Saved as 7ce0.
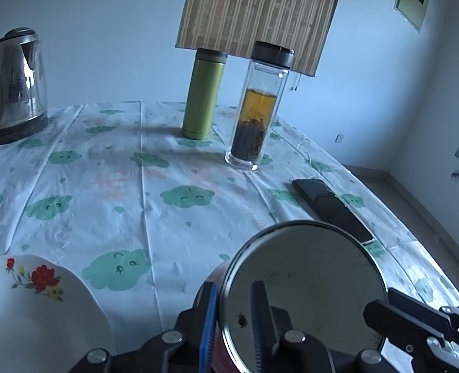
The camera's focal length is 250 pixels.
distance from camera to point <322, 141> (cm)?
About 236 centimeters.
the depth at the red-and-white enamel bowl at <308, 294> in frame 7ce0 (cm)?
About 15 centimeters.
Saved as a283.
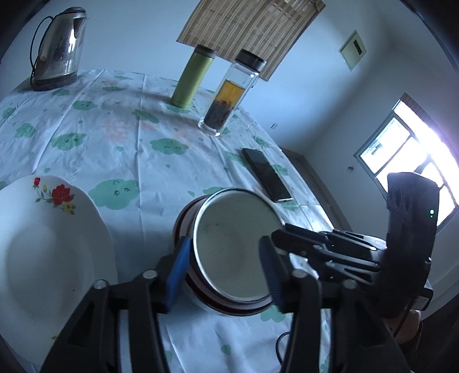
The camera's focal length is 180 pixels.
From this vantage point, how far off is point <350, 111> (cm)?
About 237 centimeters.
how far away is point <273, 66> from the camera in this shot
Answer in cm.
About 159 centimeters.
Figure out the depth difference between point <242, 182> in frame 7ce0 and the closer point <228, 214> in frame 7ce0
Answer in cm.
About 7 centimeters.
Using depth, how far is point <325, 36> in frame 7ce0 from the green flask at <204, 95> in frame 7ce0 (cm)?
About 191 centimeters.
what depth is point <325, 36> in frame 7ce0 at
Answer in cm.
About 174 centimeters.
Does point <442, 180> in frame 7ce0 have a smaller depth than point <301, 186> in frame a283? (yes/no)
No.
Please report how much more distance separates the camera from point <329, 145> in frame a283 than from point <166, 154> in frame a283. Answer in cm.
About 253 centimeters.
